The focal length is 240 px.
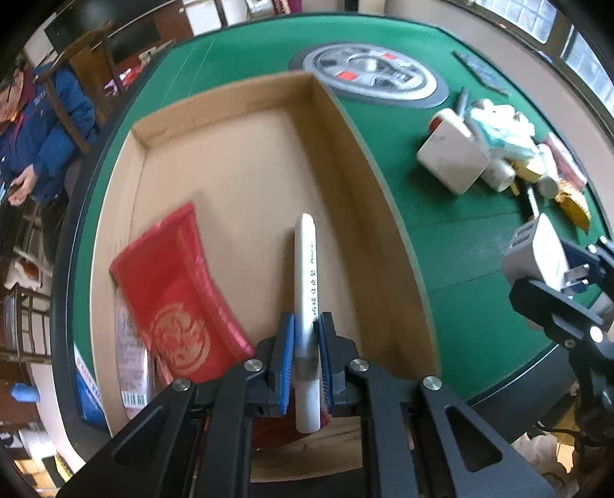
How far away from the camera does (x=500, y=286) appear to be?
5.48 inches

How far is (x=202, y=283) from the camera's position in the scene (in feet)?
0.40

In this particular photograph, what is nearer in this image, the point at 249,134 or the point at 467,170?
the point at 467,170

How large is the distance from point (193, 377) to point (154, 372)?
4.3cm

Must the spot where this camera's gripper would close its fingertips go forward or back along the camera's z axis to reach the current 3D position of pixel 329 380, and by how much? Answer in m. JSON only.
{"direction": "back", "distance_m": 0.057}

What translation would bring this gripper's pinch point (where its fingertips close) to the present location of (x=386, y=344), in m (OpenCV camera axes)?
(0.049, 0.018, 0.001)

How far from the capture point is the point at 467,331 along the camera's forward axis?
0.13m

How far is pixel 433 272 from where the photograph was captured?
14.8 cm

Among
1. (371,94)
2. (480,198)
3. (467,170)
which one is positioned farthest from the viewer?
(371,94)

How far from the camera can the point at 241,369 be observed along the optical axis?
0.07 m

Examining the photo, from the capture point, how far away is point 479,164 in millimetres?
131

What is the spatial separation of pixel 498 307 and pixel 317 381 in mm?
148

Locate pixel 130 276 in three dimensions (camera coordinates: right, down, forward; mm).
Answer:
(-118, 12, 126)

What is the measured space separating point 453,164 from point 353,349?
0.15 m

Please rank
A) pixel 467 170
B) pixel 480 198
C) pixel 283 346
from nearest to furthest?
pixel 283 346
pixel 467 170
pixel 480 198

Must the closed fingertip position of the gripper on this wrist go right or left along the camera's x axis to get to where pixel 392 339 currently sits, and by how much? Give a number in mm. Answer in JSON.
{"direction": "right", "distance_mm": 53}

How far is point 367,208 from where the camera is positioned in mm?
149

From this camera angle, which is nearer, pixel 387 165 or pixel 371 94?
pixel 387 165

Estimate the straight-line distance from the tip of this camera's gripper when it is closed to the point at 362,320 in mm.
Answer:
36

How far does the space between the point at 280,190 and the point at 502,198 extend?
0.690 feet

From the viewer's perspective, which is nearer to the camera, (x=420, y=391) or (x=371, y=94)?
(x=420, y=391)

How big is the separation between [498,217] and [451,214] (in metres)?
0.06

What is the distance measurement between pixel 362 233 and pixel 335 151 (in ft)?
0.25

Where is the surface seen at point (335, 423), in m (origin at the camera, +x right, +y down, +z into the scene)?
(0.017, 0.100, 0.115)

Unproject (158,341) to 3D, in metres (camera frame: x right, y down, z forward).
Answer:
(-0.085, 0.048, 0.110)

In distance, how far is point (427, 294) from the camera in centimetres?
14.3

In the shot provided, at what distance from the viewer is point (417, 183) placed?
17.1 cm
